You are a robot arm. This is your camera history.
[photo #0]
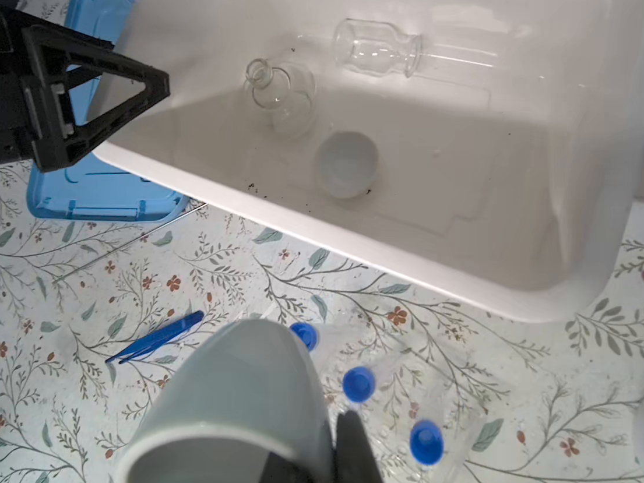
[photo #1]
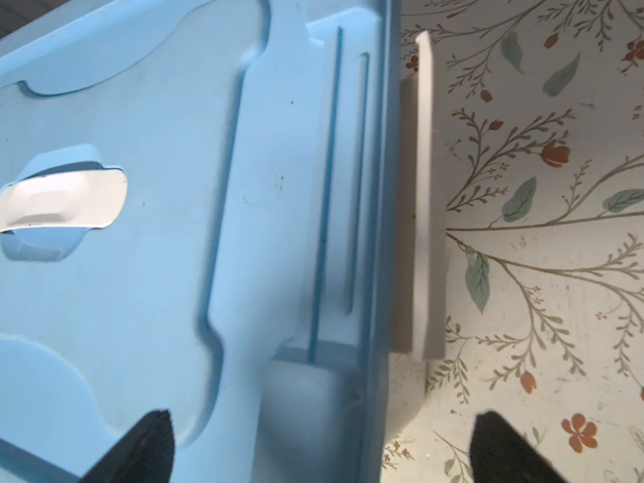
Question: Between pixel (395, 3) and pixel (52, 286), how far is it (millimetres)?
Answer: 175 mm

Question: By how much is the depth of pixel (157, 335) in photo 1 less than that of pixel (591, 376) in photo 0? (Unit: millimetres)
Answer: 173 mm

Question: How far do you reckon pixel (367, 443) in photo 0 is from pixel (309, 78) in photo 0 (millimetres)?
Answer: 389 mm

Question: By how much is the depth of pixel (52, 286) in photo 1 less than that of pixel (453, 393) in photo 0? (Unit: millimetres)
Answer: 163 mm

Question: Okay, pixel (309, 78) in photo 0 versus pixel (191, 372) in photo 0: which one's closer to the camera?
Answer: Pixel (191, 372) in photo 0

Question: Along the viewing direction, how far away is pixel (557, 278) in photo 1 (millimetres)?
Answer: 234 mm

